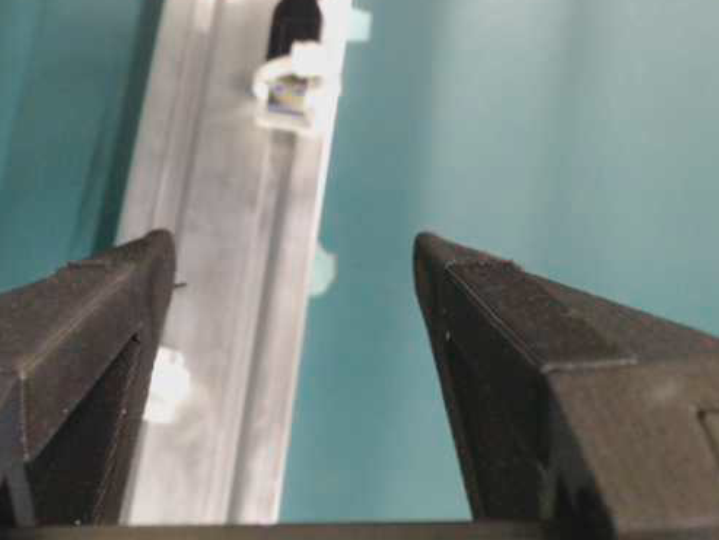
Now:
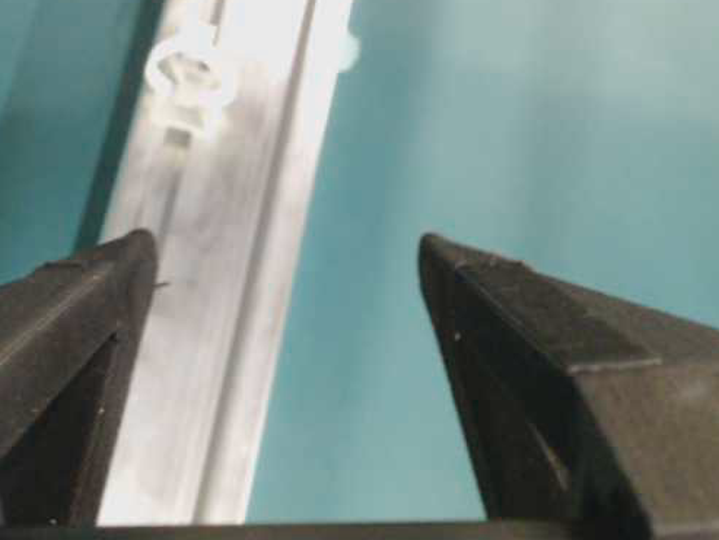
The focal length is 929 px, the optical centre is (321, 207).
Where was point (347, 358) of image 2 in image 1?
out of view
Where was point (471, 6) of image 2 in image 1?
[456, 204]
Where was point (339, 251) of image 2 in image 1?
[324, 512]
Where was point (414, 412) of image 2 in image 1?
out of view
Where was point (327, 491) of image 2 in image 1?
out of view
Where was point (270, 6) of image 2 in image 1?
[228, 251]
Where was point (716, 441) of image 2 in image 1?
on the gripper
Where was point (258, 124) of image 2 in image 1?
[222, 394]
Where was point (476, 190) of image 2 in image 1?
hidden
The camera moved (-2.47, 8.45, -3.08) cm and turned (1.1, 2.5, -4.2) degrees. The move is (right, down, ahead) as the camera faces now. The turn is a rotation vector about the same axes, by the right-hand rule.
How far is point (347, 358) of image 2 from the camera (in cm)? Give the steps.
Match in image 1: out of view, so can't triangulate
Estimated depth ~ 30.9 cm
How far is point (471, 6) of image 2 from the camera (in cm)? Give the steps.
Match in image 1: (456, 204)
Lens distortion: small
With the camera's turn undone = (456, 204) rotated by (-1.1, -2.5, 4.2) degrees = (414, 230)
Shift in y = 230 - 6 = 224 px
Pixels from centre = 230 - 207 = 23 px
Depth = (focal length * move down - pixels from centre * move ahead) / shift = (929 * 8.45 - 23 * (-3.08)) / 224 = (7850.05 - (-70.84)) / 224 = 7920.89 / 224 = 35.4 cm
